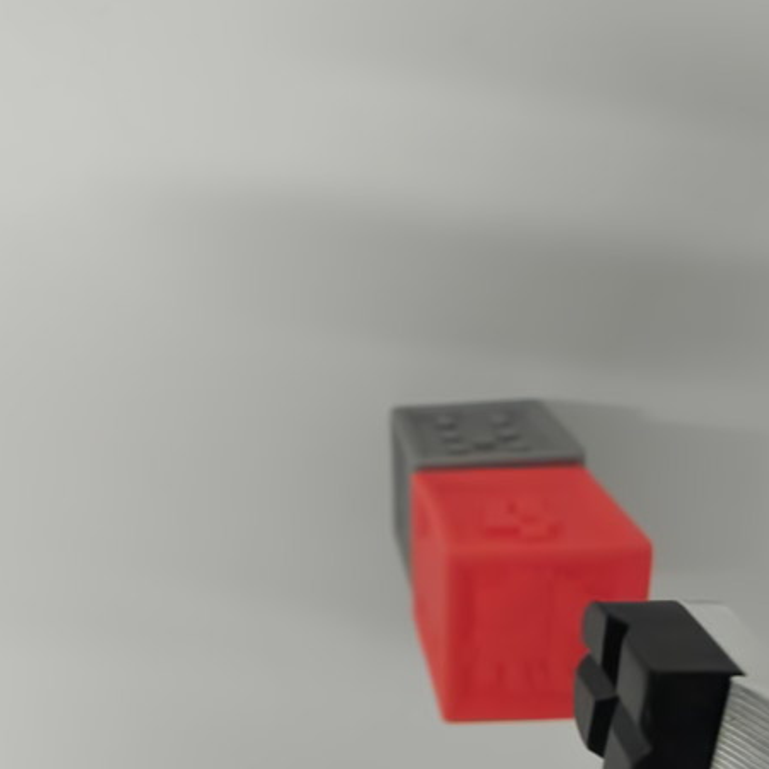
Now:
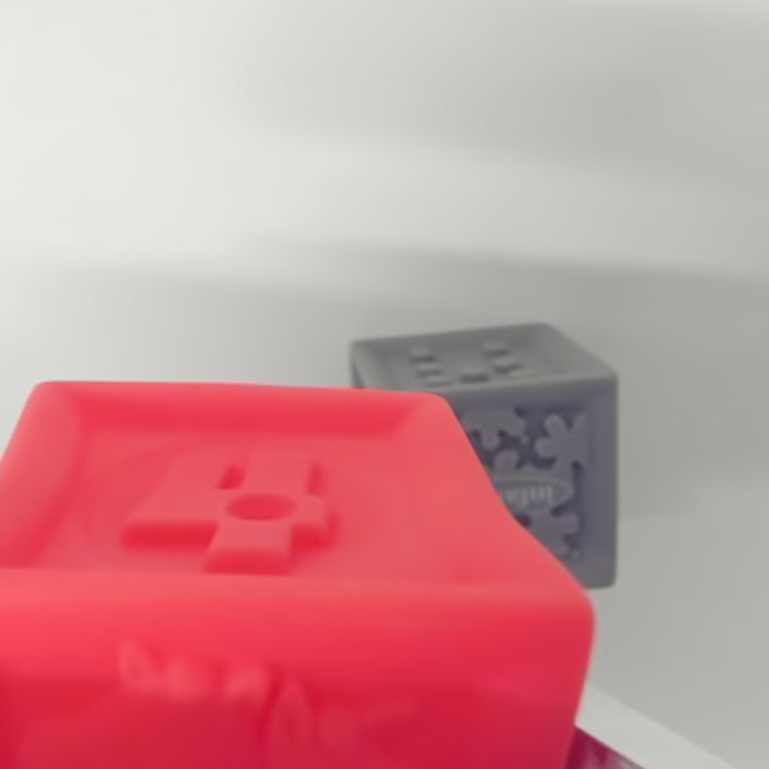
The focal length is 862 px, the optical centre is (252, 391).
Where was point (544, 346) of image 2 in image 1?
[535, 421]
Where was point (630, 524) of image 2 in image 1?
hidden
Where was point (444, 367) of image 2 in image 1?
[461, 435]
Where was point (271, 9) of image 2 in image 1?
[344, 171]
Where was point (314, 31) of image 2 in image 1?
[374, 187]
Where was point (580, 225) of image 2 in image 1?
[565, 330]
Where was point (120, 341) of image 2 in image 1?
[218, 403]
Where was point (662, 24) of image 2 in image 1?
[630, 190]
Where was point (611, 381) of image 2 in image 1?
[580, 457]
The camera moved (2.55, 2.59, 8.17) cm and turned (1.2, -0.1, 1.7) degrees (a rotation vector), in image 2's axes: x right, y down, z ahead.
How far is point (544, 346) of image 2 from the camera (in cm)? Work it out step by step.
Same point in image 1: (535, 421)
Lens distortion: small
With the camera's turn undone = (535, 421) rotated by (-1.2, 0.1, -1.7) degrees = (538, 431)
Disparity in y = 431 - 346 = 85 px
Pixels from centre = 431 - 391 = 40 px
Depth = (focal length * move down - pixels from centre * move ahead) / disparity = (862 * 2.59 - 40 * 8.17) / 85 = (2232.58 - 326.8) / 85 = 1905.78 / 85 = 22.4 cm
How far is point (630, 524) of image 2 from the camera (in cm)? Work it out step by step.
Same point in image 1: hidden, so can't triangulate
Estimated depth: about 26.1 cm
